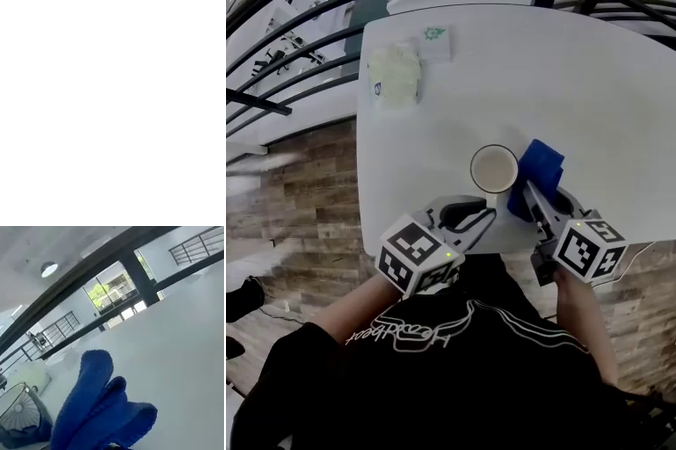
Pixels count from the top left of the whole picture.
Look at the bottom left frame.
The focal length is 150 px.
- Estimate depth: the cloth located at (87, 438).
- Roughly 73 millimetres
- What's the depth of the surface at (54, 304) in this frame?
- Roughly 635 millimetres
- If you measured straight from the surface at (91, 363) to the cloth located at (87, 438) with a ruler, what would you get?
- Roughly 48 millimetres
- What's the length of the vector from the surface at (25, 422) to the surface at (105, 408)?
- Roughly 99 millimetres
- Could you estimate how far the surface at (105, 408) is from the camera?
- Roughly 88 millimetres
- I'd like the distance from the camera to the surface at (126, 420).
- Roughly 86 millimetres
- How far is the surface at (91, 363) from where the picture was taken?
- Roughly 99 millimetres
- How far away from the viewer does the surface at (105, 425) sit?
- Roughly 80 millimetres
